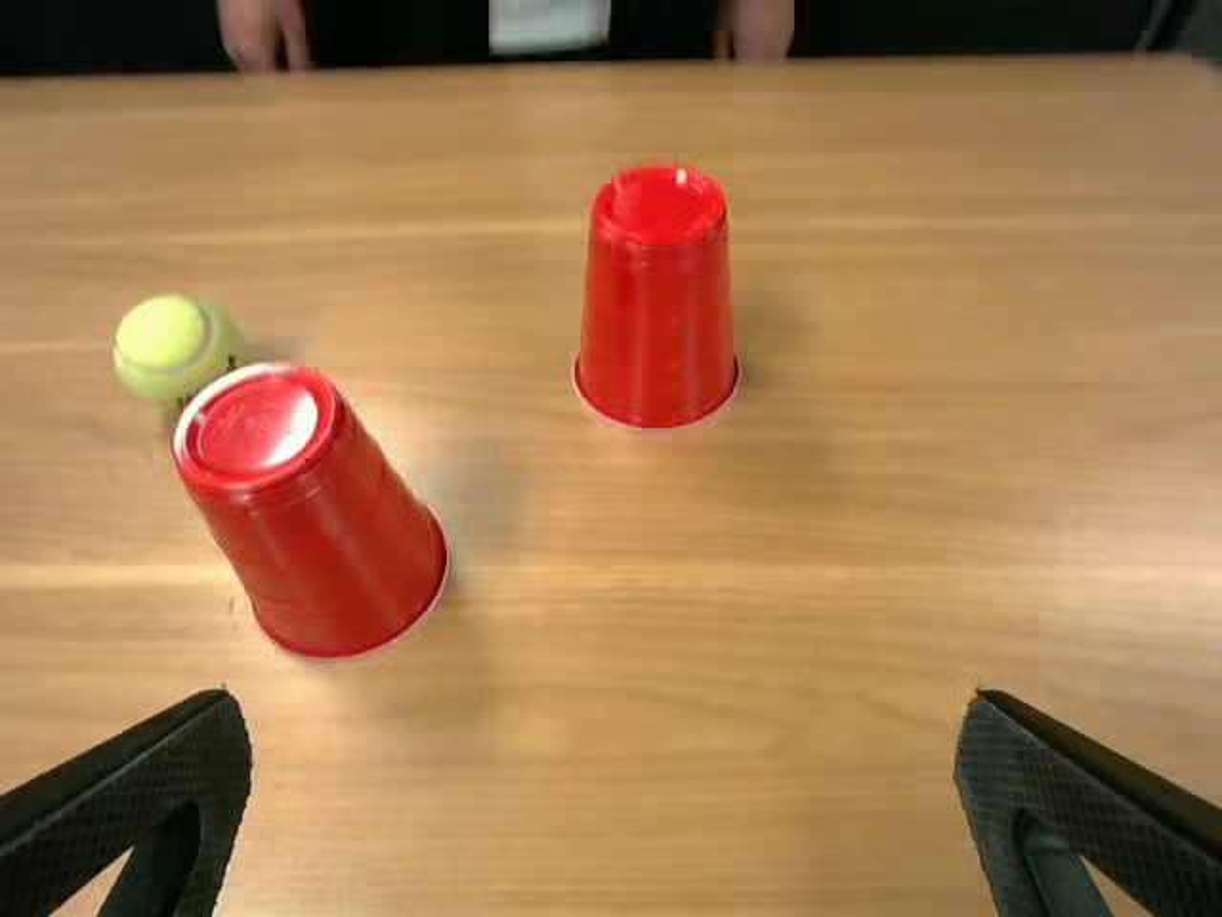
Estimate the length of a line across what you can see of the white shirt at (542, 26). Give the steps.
Real span ~ 11.0 cm
Opposite edges: (491, 26), (608, 26)
Apparent span = 608 - 491 = 117 px
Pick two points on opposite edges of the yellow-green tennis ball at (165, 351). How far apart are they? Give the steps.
Real span ~ 6.4 cm
Opposite edges: (122, 383), (221, 311)
Apparent span = sqrt((221 - 122)**2 + (383 - 311)**2) = 122 px
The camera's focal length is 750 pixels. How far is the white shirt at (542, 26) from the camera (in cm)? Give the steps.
Distance from the camera = focal length * real span / apparent span = 750 * 11.0 / 117 = 70.5 cm
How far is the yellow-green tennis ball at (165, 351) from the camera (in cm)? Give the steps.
Distance from the camera = focal length * real span / apparent span = 750 * 6.4 / 122 = 39.3 cm
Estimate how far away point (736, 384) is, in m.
0.427
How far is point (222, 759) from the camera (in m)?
0.090
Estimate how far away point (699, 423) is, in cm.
41.2
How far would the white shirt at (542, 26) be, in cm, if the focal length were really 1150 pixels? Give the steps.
Distance from the camera = focal length * real span / apparent span = 1150 * 11.0 / 117 = 108.1 cm
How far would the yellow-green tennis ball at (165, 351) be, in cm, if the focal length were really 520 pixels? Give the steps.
Distance from the camera = focal length * real span / apparent span = 520 * 6.4 / 122 = 27.3 cm
